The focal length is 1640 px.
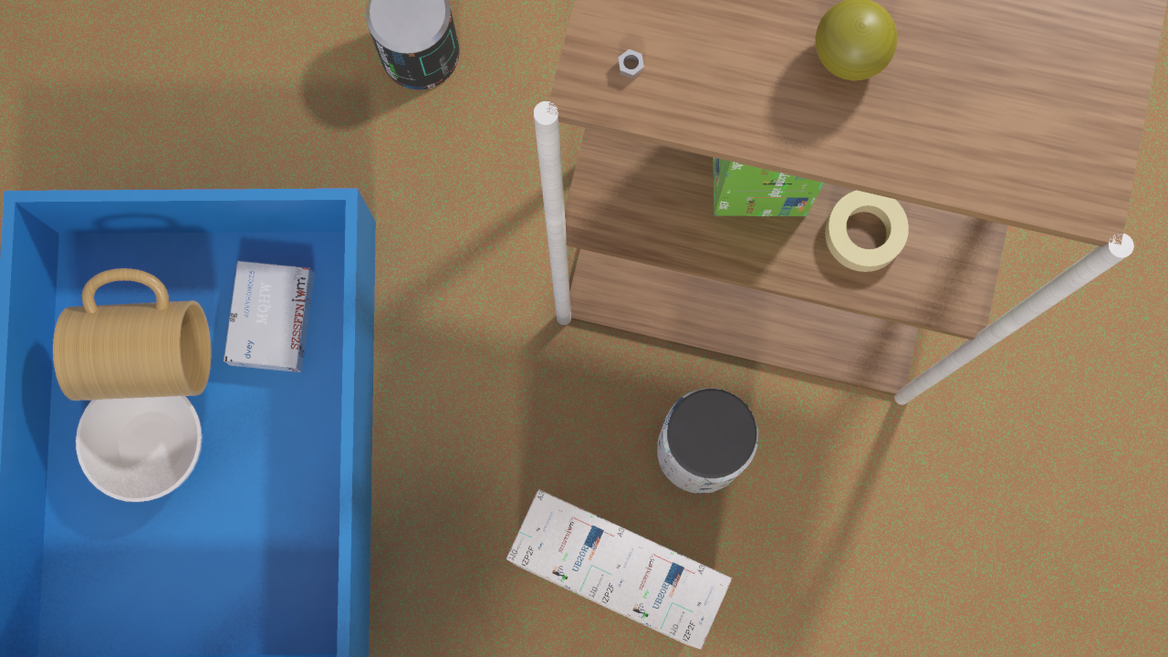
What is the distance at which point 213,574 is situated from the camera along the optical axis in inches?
57.11

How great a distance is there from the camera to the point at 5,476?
1361mm

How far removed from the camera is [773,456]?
1470mm

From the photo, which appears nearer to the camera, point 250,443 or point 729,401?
point 729,401

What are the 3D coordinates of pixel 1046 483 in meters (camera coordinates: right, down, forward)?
(0.413, 0.138, 1.465)

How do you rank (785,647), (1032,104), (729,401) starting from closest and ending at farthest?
(1032,104), (729,401), (785,647)

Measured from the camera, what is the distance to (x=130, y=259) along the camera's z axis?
150.0 cm

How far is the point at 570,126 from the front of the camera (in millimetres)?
1523

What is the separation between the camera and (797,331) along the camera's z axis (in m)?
1.478

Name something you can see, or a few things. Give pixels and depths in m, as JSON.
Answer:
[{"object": "box", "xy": [269, 317], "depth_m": 1.461}, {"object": "ball", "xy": [856, 39], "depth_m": 0.845}]

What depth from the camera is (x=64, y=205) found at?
140.3cm

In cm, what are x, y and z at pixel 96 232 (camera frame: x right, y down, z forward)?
(-44.6, -8.8, 150.0)

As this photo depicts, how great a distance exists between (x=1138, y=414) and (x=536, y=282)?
556 millimetres

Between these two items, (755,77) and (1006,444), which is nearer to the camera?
(755,77)

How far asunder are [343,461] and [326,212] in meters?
0.227

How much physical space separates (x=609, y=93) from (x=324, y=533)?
695mm

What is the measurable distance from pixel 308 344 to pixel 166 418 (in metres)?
0.142

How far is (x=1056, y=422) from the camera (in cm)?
147.4
